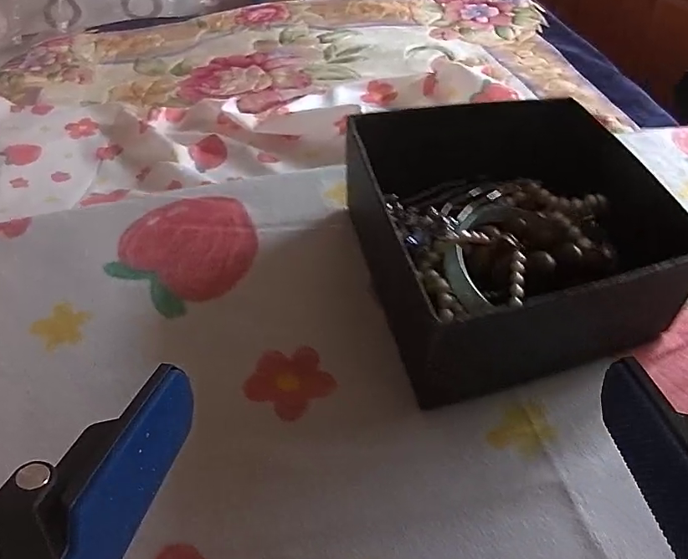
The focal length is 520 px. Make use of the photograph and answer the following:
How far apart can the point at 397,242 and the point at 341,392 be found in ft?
0.214

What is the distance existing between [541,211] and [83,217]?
0.259 metres

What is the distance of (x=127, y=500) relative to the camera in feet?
0.267

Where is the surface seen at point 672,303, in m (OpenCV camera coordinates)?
(0.138, 0.014, 0.186)

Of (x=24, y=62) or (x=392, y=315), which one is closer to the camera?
(x=392, y=315)

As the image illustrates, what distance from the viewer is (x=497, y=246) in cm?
21.7

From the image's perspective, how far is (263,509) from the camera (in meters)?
0.170

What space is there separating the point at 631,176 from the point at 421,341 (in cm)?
13.7

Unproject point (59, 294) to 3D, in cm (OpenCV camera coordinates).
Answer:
(-14.7, 1.1, 23.7)

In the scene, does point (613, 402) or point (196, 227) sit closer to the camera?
point (613, 402)

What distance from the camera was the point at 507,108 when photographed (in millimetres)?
246

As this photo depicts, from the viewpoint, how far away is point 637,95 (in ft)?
3.066

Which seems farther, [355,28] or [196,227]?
[355,28]

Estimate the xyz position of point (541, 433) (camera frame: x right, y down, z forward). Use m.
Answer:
(0.075, 0.062, 0.185)

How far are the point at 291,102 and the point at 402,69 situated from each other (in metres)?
0.258

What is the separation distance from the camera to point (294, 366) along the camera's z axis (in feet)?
0.693

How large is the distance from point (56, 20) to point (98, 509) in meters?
2.157

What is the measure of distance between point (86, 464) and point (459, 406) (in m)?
0.150

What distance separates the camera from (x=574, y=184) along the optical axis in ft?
0.845

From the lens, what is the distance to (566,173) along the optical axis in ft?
0.860

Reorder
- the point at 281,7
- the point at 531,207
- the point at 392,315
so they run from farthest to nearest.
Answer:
the point at 281,7 > the point at 531,207 > the point at 392,315

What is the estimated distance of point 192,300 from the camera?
23.5 centimetres

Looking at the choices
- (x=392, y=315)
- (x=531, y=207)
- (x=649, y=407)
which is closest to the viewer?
(x=649, y=407)
